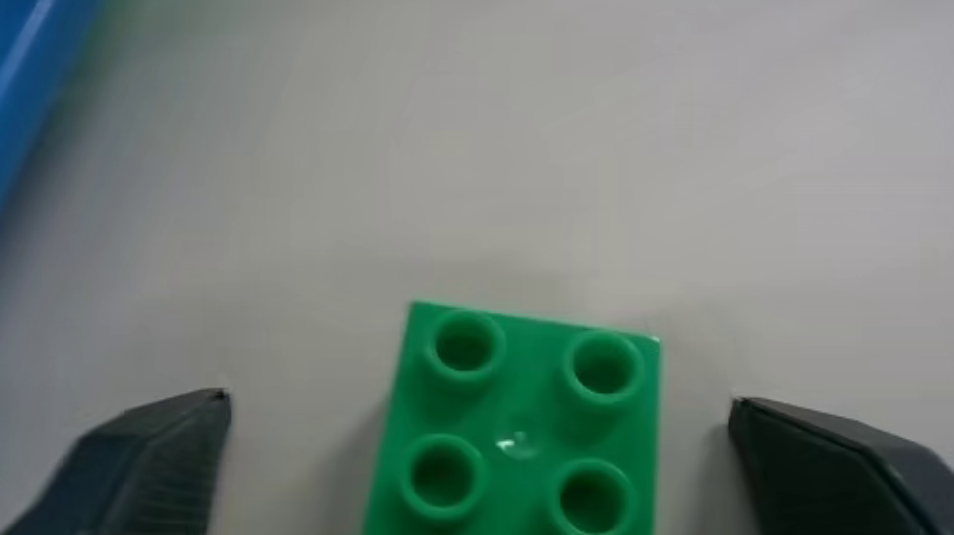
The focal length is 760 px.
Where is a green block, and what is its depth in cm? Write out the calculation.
Location: (513, 490)
Edge pixels: (383, 440), (655, 482)
Apparent size = sqrt((655 - 383)**2 + (482 - 440)**2) = 275 px
Real size ~ 3.1 cm
Distance = focal length * real size / apparent size = 760 * 3.1 / 275 = 8.6 cm
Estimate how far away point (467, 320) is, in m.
0.093
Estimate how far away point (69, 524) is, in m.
0.064
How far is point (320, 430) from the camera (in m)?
0.109
